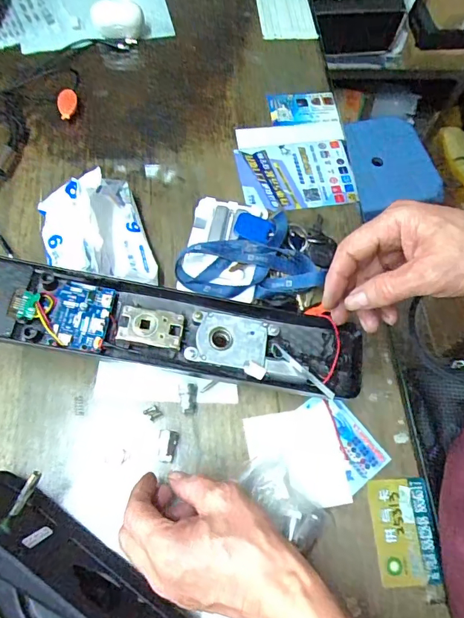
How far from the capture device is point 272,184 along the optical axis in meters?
0.542

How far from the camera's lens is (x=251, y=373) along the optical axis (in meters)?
0.385

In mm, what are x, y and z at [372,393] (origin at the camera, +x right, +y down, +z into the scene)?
(138, 83, 440)

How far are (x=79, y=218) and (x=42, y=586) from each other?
0.328 metres

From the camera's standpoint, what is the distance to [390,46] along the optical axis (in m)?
1.054

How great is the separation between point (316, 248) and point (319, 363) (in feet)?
0.429

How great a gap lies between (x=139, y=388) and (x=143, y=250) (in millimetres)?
143

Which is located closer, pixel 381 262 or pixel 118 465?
pixel 381 262

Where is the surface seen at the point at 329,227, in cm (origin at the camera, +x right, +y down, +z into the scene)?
(11.3, -9.4, 51.7)

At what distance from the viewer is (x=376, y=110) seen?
1242mm

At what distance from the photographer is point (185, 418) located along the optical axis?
42.3cm

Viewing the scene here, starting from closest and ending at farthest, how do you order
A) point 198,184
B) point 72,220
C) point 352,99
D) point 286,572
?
point 286,572
point 72,220
point 198,184
point 352,99

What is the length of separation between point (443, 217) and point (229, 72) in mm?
452

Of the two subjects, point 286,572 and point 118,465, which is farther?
point 118,465

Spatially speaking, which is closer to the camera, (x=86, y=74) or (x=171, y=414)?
(x=171, y=414)

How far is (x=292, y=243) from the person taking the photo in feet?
1.593

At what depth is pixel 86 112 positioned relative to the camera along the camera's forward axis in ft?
1.908

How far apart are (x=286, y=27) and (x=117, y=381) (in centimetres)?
56.3

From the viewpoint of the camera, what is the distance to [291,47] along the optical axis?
65.7 cm

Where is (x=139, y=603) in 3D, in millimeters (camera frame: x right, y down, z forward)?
(-69, 220, 334)

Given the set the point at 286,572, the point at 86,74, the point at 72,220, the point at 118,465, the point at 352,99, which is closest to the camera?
the point at 286,572

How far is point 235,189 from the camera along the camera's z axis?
1.789 feet

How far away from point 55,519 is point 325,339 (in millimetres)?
279
